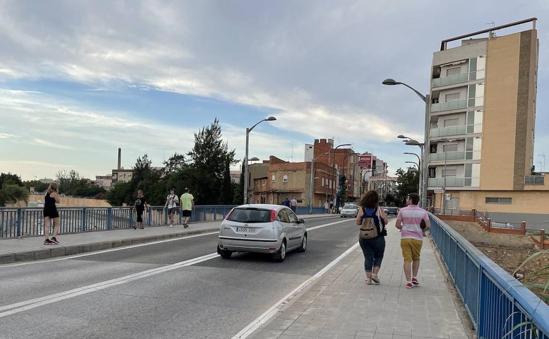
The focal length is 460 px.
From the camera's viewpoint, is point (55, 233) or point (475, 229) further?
point (475, 229)

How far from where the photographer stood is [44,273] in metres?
9.20

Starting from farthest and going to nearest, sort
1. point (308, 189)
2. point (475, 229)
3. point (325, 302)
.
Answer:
1. point (308, 189)
2. point (475, 229)
3. point (325, 302)

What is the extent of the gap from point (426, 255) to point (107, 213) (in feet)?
39.7

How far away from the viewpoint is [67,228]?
16.4 metres

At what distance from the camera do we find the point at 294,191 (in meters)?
67.6

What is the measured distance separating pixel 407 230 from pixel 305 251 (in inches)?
249

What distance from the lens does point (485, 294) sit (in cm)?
459

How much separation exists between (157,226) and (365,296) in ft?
52.9

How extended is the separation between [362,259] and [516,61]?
46.9 m

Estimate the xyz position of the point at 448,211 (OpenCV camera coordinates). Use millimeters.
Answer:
(19114, 4634, 50697)

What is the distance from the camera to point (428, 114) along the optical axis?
2311cm

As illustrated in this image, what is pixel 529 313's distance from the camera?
2792mm

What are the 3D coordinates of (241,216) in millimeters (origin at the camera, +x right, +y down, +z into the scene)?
(-847, 1218, 11991)

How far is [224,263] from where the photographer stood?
11.1 m

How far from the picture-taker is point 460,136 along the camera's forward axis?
53875mm

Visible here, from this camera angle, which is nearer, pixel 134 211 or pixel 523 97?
pixel 134 211

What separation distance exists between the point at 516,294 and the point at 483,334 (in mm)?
1805

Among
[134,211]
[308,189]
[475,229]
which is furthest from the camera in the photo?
[308,189]

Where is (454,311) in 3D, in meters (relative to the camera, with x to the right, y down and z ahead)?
(2.52, 1.97, 6.42)

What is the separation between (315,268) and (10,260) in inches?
280

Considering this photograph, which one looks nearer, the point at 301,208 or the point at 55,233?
the point at 55,233

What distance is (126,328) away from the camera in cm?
554
